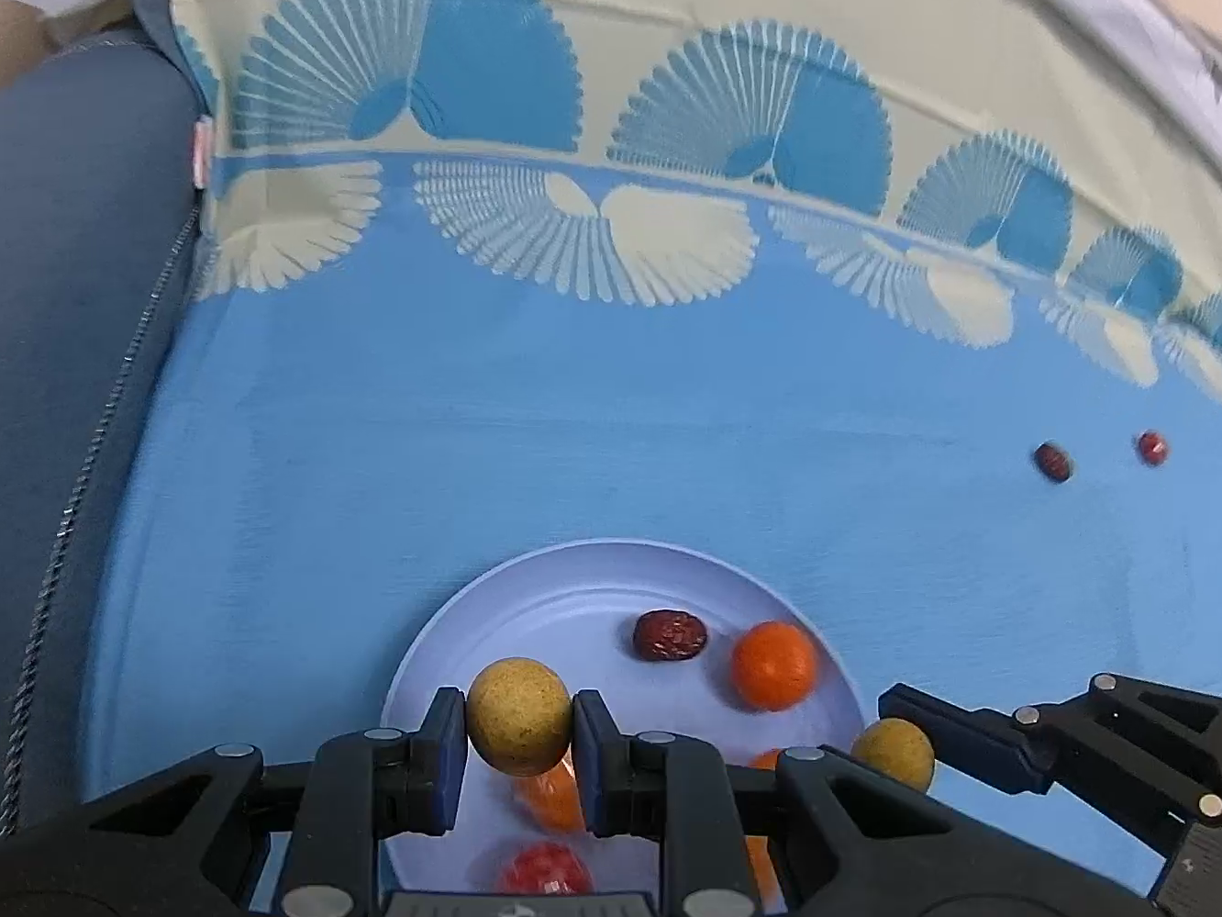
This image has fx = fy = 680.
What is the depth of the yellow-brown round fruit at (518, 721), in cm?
14.4
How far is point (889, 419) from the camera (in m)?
0.412
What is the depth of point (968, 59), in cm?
42.3
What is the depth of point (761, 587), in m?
0.293
